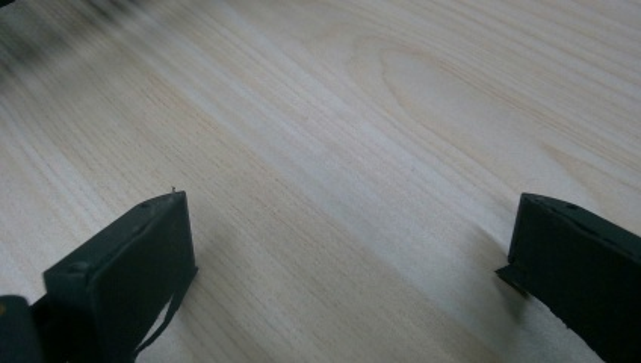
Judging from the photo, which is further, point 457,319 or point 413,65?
point 413,65

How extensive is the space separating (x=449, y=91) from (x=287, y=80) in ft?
0.221

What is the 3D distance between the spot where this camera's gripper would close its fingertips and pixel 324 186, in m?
0.011

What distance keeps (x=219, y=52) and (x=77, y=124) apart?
6.6 centimetres

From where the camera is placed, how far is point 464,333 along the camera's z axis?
0.307ft

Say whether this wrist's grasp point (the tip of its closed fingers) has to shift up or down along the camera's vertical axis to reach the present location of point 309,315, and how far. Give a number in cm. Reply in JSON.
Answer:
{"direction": "down", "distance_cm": 3.4}

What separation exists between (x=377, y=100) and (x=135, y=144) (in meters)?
0.098

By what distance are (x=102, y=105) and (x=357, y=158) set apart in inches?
4.26

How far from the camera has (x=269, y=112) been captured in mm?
133

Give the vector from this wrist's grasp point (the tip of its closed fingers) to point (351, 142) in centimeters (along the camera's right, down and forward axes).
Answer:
(0.3, -2.1, 1.4)

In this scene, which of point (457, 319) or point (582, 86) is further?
point (582, 86)

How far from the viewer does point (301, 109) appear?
134 millimetres

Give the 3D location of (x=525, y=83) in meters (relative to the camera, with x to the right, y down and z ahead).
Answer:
(0.085, -0.040, 0.135)

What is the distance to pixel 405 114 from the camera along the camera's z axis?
0.429 feet

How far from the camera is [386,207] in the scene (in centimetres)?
11.4

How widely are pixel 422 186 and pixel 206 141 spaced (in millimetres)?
84

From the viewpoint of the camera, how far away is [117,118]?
13.3cm

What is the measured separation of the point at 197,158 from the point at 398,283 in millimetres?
85

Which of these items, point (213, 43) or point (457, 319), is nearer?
point (457, 319)

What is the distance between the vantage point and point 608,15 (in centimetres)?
14.9

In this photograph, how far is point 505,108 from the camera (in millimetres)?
130

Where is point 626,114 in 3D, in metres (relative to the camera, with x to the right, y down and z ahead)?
(0.124, -0.027, 0.132)

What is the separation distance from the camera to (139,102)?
0.137 m

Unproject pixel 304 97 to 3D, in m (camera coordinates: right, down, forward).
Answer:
(-0.006, -0.034, 0.136)

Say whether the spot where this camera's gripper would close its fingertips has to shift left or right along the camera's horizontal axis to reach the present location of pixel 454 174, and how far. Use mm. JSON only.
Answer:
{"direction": "right", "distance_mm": 40}
